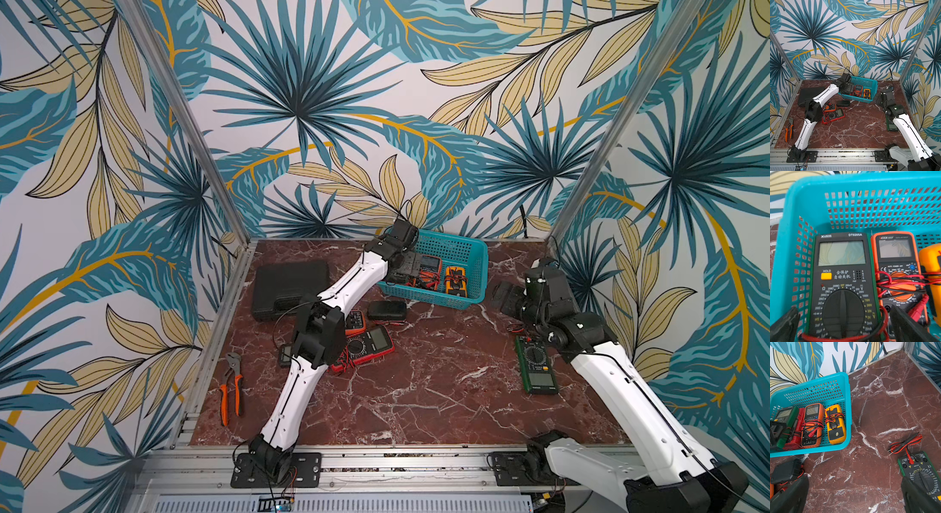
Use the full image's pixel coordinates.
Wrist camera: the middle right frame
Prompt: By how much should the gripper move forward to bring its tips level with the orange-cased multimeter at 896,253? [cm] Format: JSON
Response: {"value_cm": 9.1}

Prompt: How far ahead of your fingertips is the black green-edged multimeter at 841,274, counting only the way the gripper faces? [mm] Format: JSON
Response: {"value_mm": 33}

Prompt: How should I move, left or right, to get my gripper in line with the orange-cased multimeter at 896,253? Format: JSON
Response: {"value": "right"}

